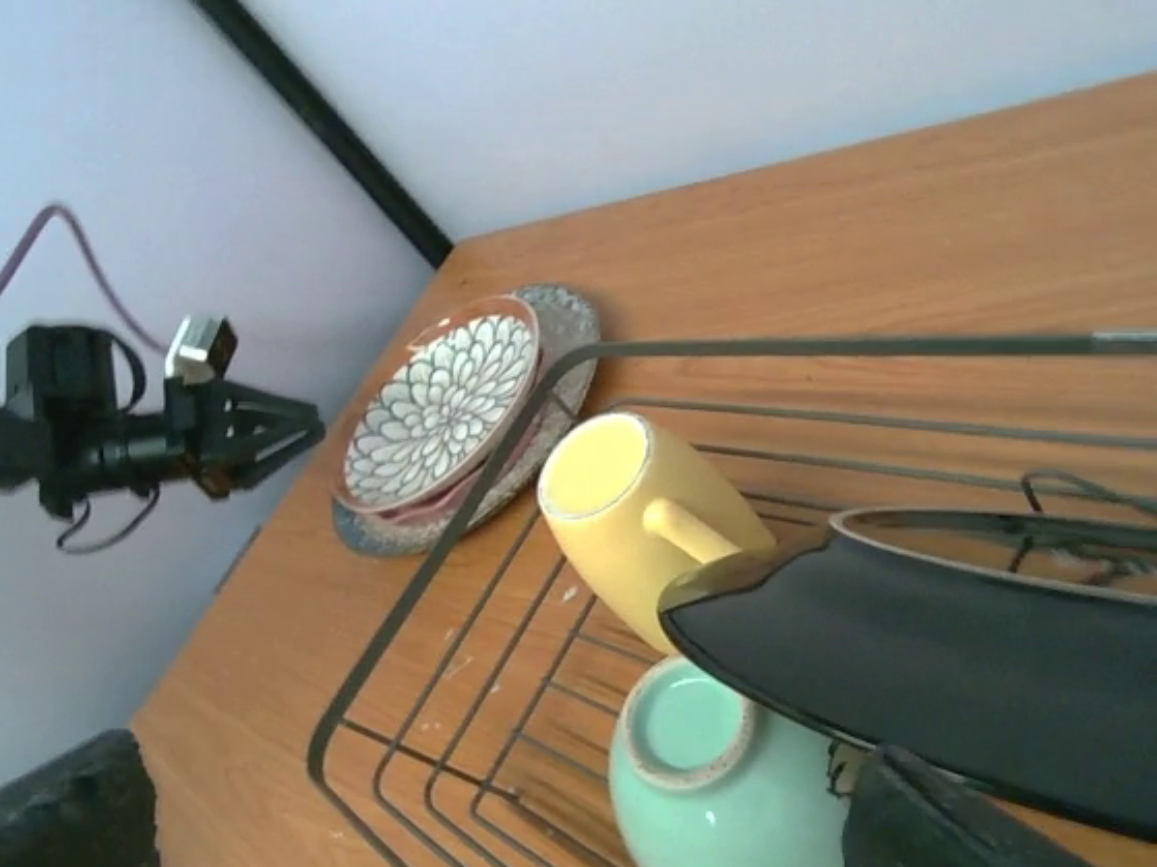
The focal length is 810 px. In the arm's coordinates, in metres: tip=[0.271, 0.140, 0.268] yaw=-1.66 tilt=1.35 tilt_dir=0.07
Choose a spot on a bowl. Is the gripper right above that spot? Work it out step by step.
Bowl: at (731, 808)
Spot straight below the gripper: below the picture
Gap right in the picture ~ -0.037 m
Gap up in the picture ~ 0.081 m
Picture right, in the arm's axes = (cos(yaw), sin(yaw)) = (cos(-1.66), sin(-1.66)) = (-0.089, -0.996)
Picture up, in the arm's axes = (-sin(yaw), cos(yaw)) = (0.996, -0.089)
Move = gap right * picture right + gap up * picture up = -0.037 * (-0.089, -0.996) + 0.081 * (0.996, -0.089) = (0.084, 0.030) m
New position = tip + move = (0.271, 0.140) + (0.084, 0.030) = (0.355, 0.170) m
Distance to move = sqrt(0.084**2 + 0.030**2) = 0.089 m
Lined up (within 0.02 m)? 0.089 >= 0.02, so no
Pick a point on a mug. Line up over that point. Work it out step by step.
Mug: at (640, 512)
Spot straight below the gripper: below the picture
Gap right in the picture ~ -0.034 m
Gap up in the picture ~ 0.185 m
Picture right, in the arm's axes = (cos(yaw), sin(yaw)) = (cos(-1.66), sin(-1.66)) = (-0.089, -0.996)
Picture up, in the arm's axes = (-sin(yaw), cos(yaw)) = (0.996, -0.089)
Move = gap right * picture right + gap up * picture up = -0.034 * (-0.089, -0.996) + 0.185 * (0.996, -0.089) = (0.187, 0.017) m
New position = tip + move = (0.271, 0.140) + (0.187, 0.017) = (0.458, 0.157) m
Distance to move = sqrt(0.187**2 + 0.017**2) = 0.188 m
Lined up already (within 0.02 m)? 0.188 >= 0.02, so no
